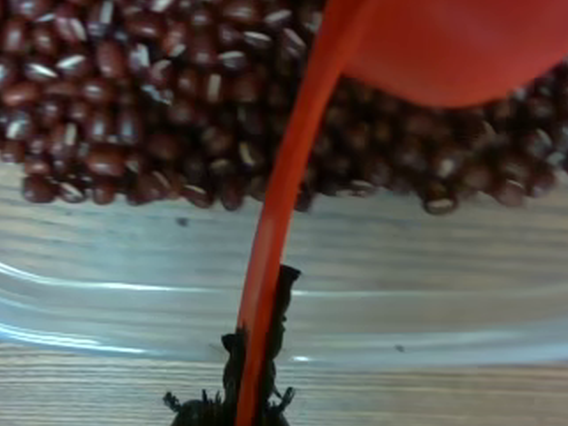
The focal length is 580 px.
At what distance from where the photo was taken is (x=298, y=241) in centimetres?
17.8

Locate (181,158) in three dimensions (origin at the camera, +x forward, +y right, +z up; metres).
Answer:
(0.119, -0.022, 0.011)

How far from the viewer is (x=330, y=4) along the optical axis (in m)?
0.110

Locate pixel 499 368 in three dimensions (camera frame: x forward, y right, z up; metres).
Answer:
(0.206, 0.076, -0.055)

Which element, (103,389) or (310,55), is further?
(103,389)

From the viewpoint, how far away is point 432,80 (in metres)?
0.112

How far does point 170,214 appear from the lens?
17.2 centimetres

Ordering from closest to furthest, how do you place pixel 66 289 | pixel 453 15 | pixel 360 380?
1. pixel 453 15
2. pixel 66 289
3. pixel 360 380

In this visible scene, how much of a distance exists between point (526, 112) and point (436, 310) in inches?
3.58

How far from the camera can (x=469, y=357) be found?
20.4cm

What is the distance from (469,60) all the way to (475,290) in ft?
0.323

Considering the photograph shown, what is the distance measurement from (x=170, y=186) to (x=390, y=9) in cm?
5.5

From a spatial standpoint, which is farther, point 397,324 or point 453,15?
point 397,324

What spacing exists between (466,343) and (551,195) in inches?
2.36

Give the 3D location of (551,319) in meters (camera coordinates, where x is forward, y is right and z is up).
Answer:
(0.195, 0.088, -0.035)

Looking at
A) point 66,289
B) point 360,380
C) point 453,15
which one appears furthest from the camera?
point 360,380

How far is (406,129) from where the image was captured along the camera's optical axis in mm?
120

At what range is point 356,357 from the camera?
20.3cm

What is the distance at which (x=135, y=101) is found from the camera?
115 mm

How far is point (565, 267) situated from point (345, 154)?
102 mm

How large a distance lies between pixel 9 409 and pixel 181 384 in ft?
0.233

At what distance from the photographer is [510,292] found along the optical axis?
18.9 cm
